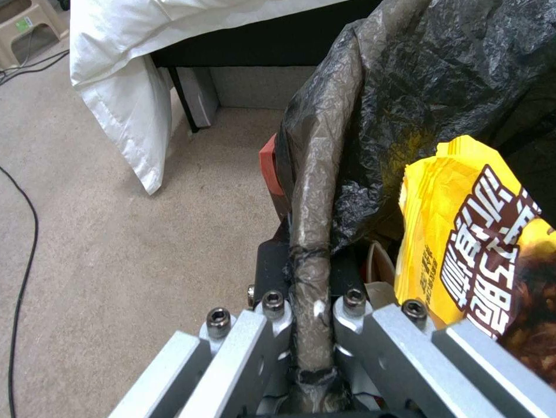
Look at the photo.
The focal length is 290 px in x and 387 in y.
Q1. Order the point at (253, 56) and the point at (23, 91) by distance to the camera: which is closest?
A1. point at (253, 56)

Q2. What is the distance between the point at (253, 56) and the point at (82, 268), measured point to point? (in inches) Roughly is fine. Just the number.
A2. 23

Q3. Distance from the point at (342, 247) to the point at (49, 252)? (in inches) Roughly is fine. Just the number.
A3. 35

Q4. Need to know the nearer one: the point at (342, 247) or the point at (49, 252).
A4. point at (342, 247)

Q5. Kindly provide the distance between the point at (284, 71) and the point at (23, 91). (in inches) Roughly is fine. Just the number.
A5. 50

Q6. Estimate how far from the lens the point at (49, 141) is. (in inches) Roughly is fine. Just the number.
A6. 41

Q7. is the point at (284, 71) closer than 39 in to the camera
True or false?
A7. true

